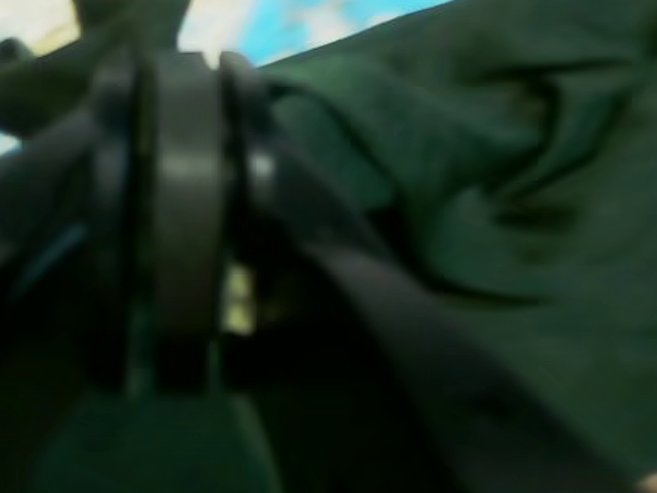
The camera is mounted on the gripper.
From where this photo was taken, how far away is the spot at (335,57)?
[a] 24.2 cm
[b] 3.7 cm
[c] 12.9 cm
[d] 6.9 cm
a

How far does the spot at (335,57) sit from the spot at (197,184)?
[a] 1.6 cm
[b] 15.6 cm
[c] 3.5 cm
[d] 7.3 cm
b

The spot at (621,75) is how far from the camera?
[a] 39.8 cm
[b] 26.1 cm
b

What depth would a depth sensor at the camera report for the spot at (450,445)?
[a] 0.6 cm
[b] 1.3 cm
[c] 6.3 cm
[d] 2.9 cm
c

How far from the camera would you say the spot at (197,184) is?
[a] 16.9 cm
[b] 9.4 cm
b

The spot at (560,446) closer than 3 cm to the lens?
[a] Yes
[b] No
b

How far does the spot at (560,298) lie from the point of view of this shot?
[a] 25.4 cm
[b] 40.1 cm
a

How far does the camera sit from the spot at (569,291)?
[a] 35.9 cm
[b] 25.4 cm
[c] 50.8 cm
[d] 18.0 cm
b

